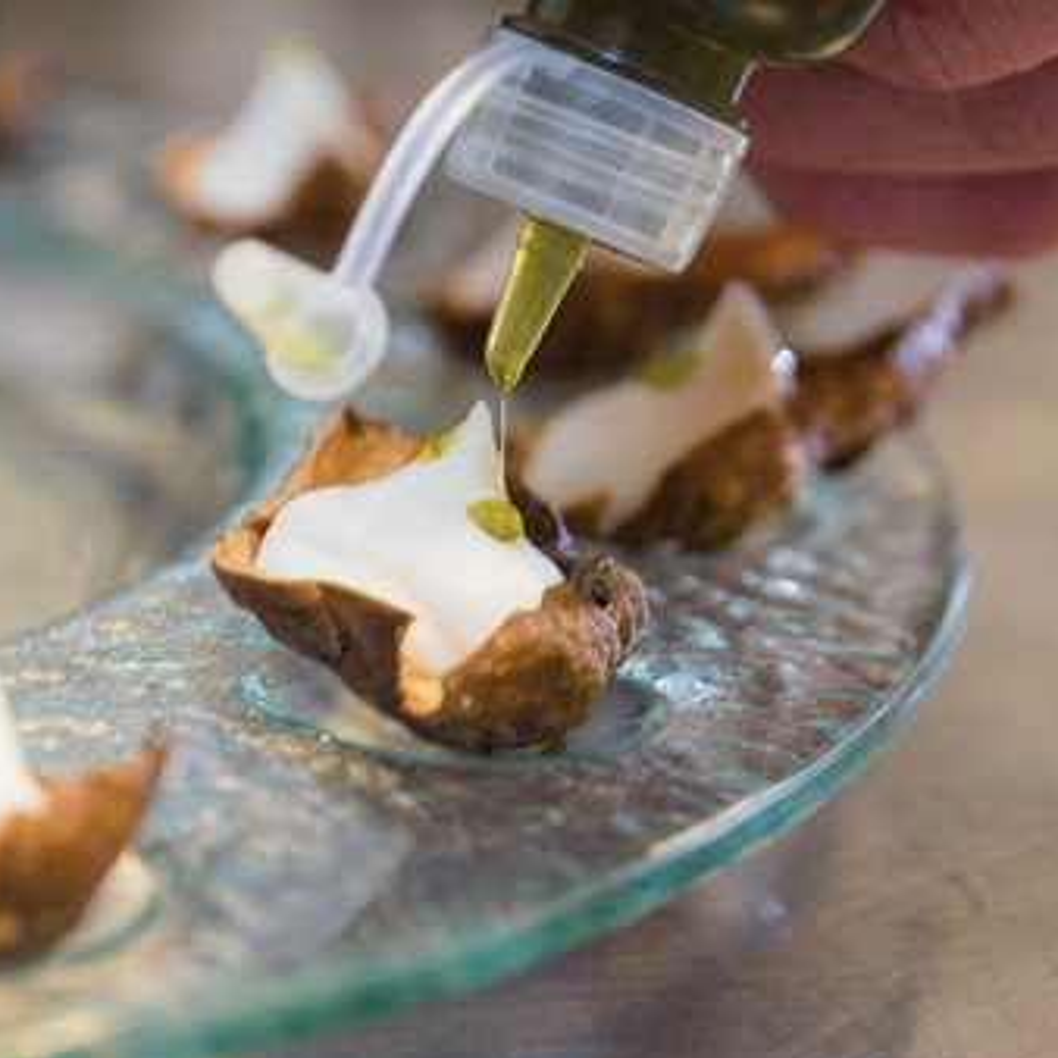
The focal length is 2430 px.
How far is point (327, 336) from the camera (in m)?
0.33
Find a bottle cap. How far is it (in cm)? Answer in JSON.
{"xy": [599, 154], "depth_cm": 32.5}
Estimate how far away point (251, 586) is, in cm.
32.8
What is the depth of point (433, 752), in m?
0.33
